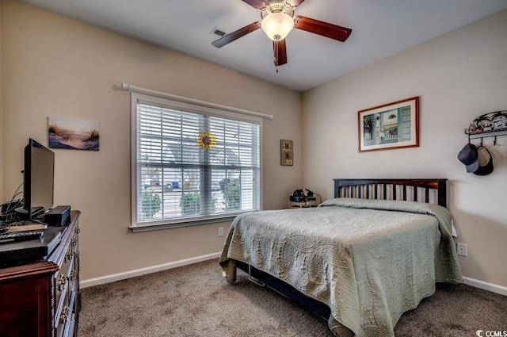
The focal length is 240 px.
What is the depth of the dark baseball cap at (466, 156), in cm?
238.5
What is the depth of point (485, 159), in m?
2.365
